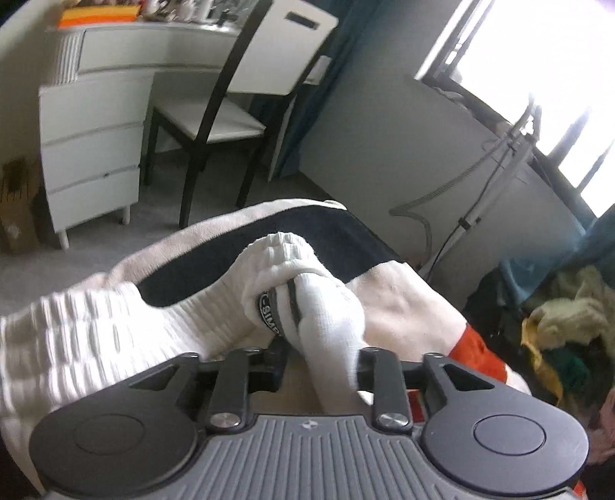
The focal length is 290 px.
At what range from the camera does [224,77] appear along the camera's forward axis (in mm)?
679

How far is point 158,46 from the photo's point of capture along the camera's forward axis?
0.55 meters

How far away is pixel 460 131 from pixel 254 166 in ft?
3.13

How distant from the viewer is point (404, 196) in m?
1.28

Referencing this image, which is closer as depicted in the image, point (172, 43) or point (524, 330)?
point (172, 43)

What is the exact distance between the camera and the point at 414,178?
1223mm

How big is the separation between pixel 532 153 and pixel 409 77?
2.149ft

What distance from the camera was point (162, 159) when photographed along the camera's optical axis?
131.4 centimetres

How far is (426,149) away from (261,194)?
857 millimetres

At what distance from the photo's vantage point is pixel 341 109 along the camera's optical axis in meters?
1.29

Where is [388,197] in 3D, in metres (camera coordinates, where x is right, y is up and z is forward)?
(0.372, 0.352, 1.334)

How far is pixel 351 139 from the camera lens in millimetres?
1327

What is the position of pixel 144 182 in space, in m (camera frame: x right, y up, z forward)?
(-0.805, 0.415, 1.164)

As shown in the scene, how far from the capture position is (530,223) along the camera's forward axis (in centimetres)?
96.3

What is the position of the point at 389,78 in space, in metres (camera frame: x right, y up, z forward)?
(0.364, 0.902, 1.105)

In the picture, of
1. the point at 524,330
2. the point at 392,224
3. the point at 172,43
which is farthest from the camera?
the point at 392,224

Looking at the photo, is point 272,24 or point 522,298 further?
point 522,298

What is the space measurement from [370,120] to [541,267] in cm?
102.9

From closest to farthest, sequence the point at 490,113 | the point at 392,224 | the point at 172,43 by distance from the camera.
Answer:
the point at 172,43 → the point at 490,113 → the point at 392,224

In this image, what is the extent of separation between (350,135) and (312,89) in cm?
30.7

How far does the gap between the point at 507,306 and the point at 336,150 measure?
1086 millimetres

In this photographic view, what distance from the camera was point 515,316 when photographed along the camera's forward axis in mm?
824

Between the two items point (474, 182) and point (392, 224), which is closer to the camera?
point (474, 182)
